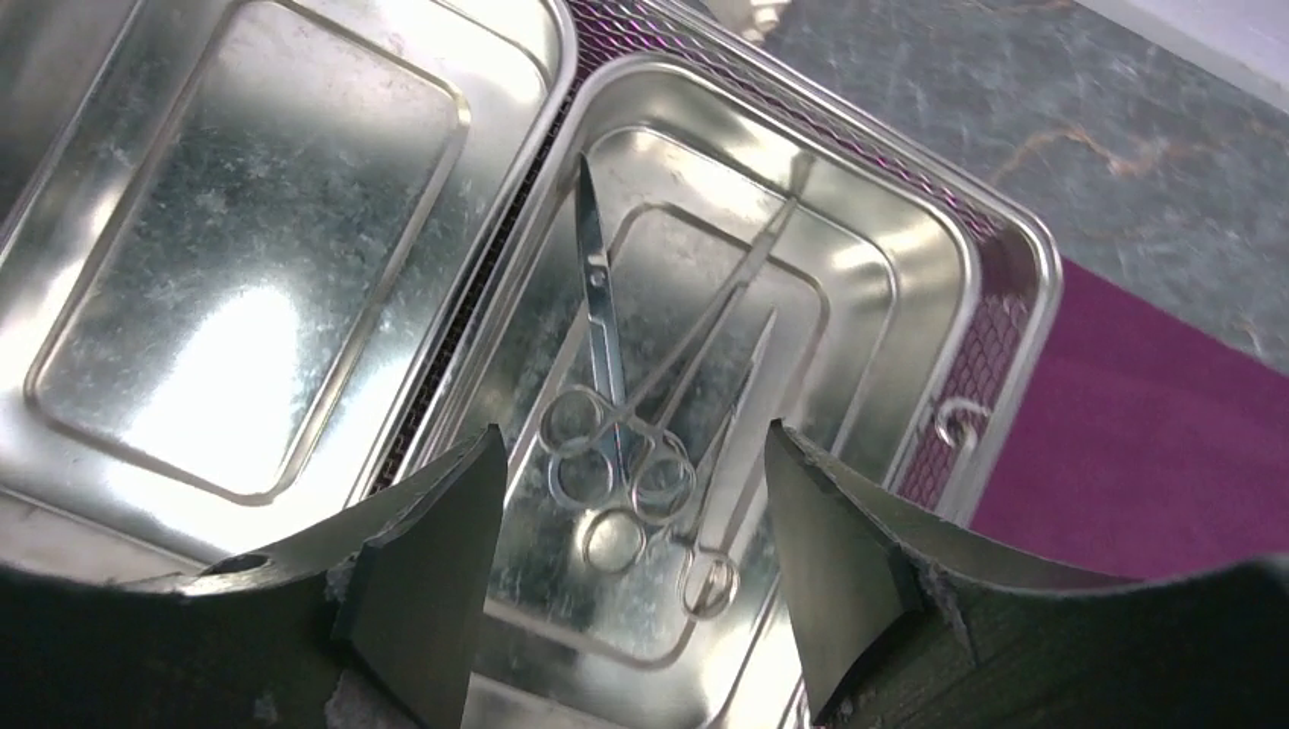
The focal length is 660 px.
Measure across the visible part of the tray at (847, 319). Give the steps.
Physical size ~ 23.2 cm
Edge pixels: (532, 691), (808, 141)
Size in the image = sqrt((808 - 532)**2 + (691 - 141)**2) = 615 px
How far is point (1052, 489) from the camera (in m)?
0.301
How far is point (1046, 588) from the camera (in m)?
0.061
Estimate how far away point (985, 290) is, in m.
0.238
